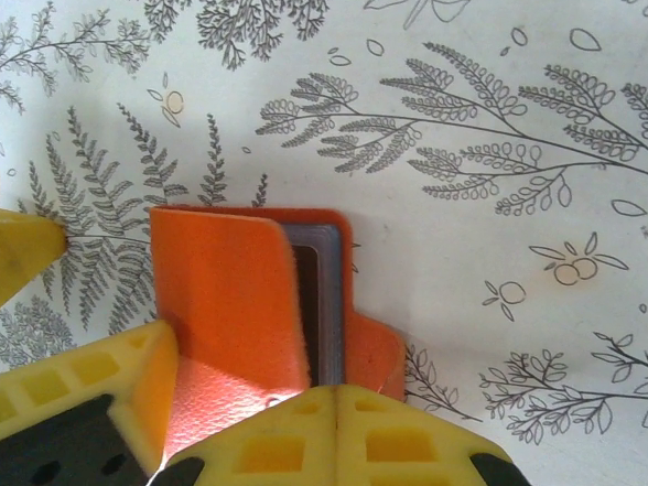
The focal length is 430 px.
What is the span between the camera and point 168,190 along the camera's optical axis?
152 mm

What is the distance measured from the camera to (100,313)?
0.181 m

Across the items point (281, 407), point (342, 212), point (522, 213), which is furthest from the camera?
point (342, 212)

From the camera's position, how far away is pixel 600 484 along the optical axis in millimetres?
101

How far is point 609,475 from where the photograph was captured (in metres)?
0.100

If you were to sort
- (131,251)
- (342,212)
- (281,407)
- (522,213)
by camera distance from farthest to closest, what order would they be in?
(131,251) → (342,212) → (522,213) → (281,407)

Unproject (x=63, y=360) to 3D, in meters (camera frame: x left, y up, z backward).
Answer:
(0.067, -0.030, -0.110)

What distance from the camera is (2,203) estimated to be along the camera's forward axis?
20.4cm

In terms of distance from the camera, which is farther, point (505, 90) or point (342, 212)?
point (342, 212)

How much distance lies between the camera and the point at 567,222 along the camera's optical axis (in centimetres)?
9.6

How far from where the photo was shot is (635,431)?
0.315ft

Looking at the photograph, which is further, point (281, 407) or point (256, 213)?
point (256, 213)

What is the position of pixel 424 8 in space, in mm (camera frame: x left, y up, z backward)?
(-25, 57, -104)

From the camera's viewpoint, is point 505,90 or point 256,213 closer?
point 505,90

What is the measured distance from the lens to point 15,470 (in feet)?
0.286

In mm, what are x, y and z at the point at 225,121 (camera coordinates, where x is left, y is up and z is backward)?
(31, 38, -137)

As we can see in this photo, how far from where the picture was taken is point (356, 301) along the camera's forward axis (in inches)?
4.90

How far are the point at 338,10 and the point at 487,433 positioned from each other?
11.9 centimetres

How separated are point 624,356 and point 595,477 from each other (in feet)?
0.104

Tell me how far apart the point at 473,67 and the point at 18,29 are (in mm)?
186

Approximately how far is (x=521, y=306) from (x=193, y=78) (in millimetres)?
120

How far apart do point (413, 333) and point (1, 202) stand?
0.202 m

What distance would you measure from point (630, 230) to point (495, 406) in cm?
5.3
